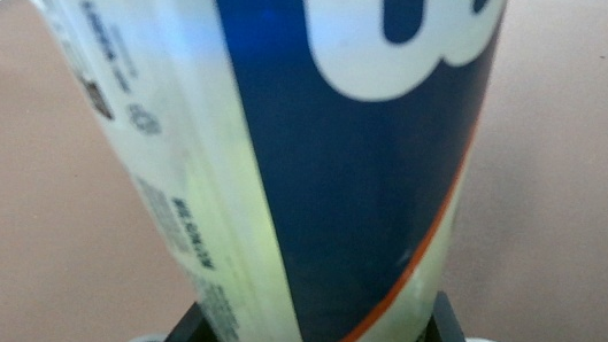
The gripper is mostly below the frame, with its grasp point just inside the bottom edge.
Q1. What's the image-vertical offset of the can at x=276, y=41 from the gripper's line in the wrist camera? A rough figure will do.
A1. 0.09 metres up

